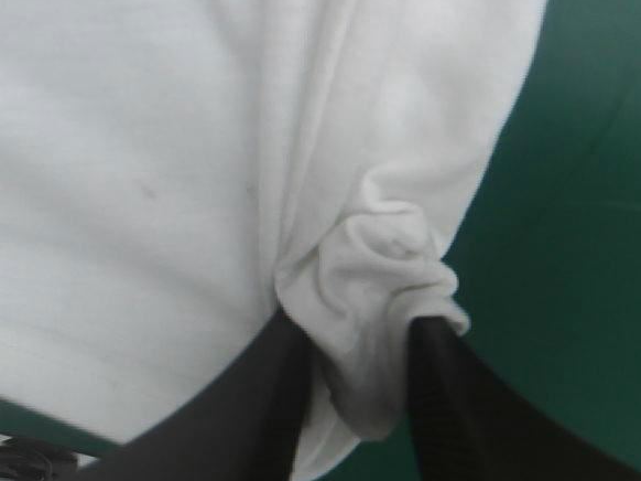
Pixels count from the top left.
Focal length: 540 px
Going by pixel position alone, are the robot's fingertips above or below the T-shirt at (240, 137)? below
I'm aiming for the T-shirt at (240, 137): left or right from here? left
